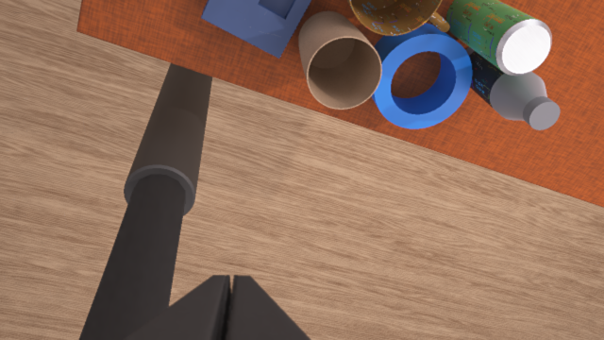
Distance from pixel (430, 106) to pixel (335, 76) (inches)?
4.8
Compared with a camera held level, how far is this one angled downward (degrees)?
58
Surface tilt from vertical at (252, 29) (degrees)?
90
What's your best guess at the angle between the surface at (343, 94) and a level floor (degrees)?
89
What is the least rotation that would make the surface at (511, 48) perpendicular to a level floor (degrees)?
90
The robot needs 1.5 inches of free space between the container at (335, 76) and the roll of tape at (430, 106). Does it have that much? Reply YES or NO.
NO
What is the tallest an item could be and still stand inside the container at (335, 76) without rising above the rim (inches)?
4.2
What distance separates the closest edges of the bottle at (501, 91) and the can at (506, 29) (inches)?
0.5
